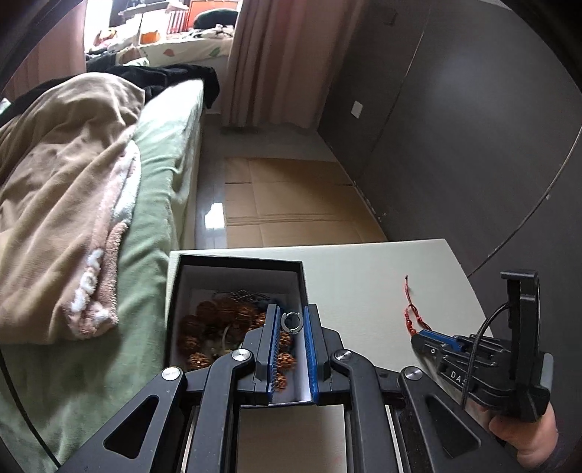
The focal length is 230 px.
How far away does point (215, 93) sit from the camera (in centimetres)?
96.1

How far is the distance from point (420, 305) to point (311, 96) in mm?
1447

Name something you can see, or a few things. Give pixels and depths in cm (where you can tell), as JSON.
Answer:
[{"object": "dark wall", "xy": [474, 142]}, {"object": "black box", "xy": [236, 259], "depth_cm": 18.5}, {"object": "white table", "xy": [363, 272], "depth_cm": 27.1}, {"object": "beige blanket", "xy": [65, 172]}, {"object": "bracelet", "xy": [411, 317]}, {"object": "small silver ring", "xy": [292, 323]}]

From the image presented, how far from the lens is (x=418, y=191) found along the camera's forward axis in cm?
78.9

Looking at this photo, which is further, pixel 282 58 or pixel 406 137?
pixel 282 58

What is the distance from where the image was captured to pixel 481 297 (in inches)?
20.29

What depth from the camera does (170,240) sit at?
0.295 meters

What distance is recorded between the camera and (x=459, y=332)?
9.25 inches

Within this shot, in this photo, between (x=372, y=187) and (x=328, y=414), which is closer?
(x=328, y=414)

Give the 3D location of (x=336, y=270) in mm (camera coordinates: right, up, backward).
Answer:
(54, -40, -266)

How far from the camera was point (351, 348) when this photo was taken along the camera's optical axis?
0.673 ft

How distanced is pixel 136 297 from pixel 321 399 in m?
0.218

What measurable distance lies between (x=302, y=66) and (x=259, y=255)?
1.392 meters

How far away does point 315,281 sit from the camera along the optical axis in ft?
0.822

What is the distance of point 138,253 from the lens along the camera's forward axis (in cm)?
22.9

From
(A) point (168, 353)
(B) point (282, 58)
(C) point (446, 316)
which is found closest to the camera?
(A) point (168, 353)

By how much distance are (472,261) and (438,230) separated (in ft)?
0.598

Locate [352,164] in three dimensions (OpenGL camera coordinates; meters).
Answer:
(0.347, 0.413, -1.218)
